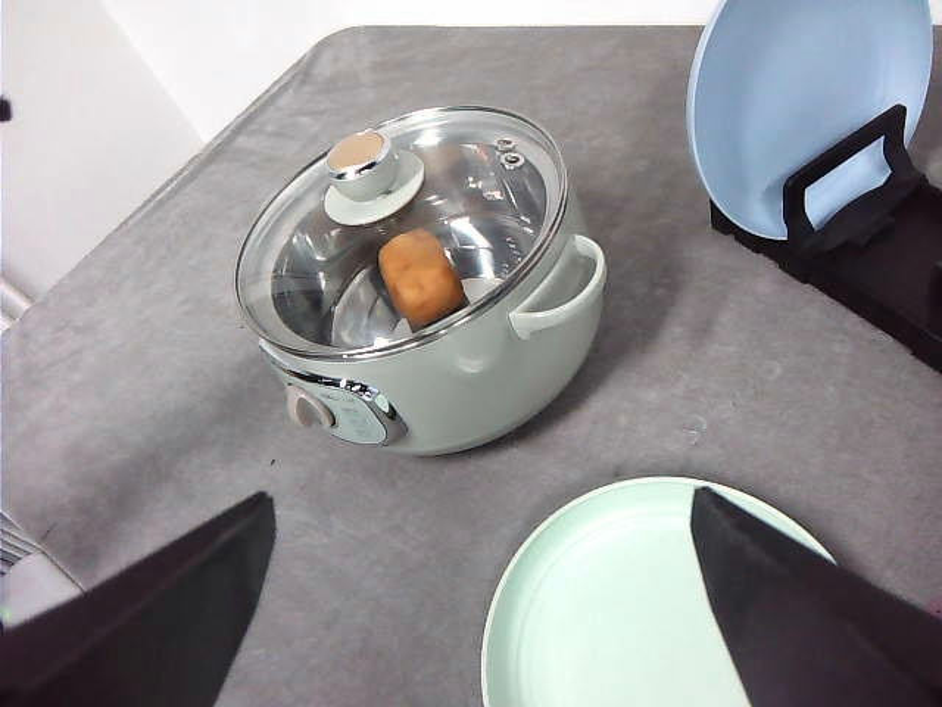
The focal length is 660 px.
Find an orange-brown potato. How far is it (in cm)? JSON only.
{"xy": [421, 276], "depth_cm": 47.6}
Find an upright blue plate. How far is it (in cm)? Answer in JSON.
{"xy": [810, 105], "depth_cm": 47.5}
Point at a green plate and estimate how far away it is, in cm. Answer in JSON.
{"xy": [663, 611], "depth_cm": 37.3}
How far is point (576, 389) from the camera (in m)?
0.490
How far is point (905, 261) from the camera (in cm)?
46.1
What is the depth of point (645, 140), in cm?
64.0
